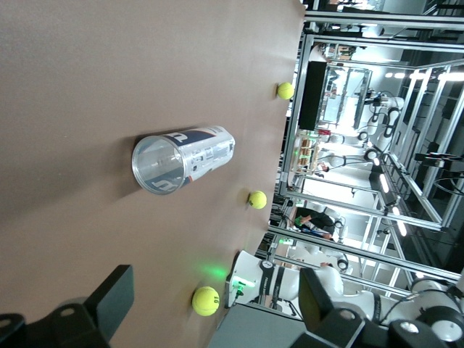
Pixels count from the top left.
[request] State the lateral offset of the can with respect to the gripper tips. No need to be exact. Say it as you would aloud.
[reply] left: five centimetres
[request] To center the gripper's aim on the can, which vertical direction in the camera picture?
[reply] up
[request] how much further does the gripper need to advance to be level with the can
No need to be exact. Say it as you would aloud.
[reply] eighteen centimetres
